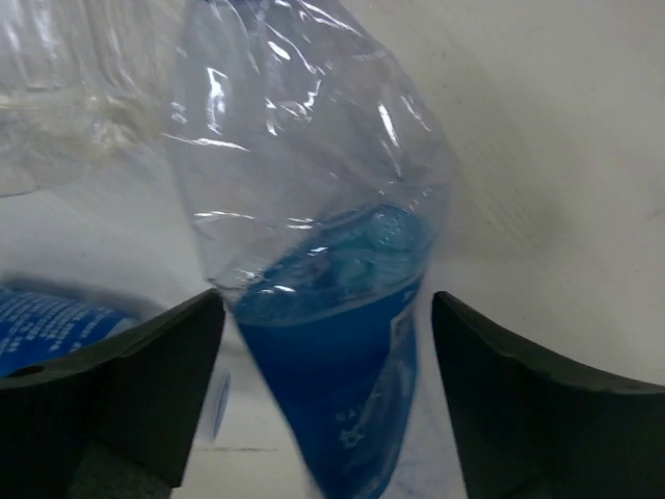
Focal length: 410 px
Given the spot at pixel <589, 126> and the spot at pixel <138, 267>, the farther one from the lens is the spot at pixel <138, 267>.
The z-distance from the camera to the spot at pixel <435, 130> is 142 millimetres.
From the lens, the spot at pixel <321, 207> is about 150 millimetres away.
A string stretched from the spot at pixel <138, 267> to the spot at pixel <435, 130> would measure 132 millimetres.
